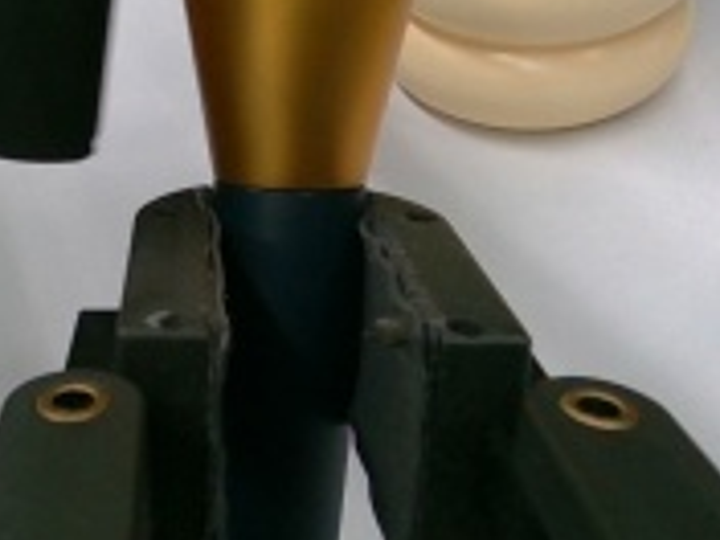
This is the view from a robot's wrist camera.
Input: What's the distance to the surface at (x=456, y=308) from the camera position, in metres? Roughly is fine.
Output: 0.07 metres.
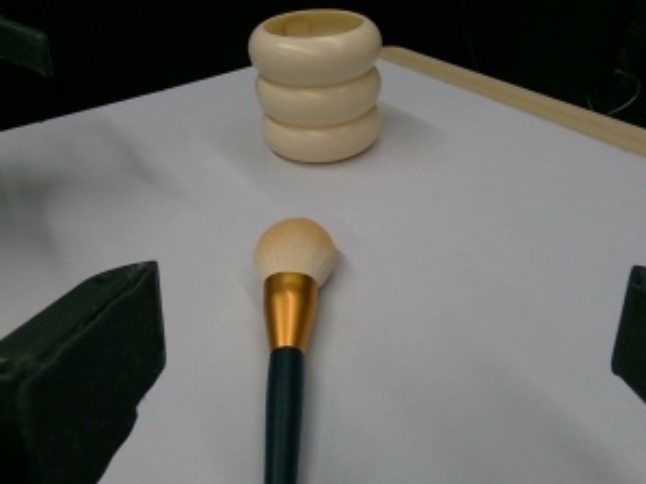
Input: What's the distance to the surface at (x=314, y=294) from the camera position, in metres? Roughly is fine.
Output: 0.25 metres.
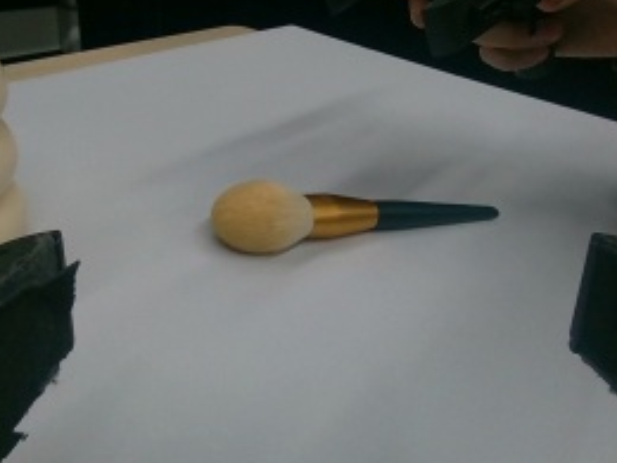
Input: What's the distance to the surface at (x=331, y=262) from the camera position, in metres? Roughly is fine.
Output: 0.29 metres.
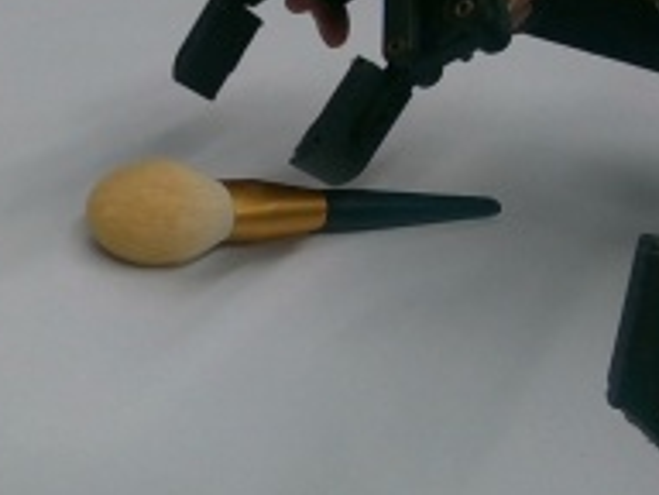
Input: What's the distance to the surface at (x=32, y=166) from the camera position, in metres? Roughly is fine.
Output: 0.32 metres.
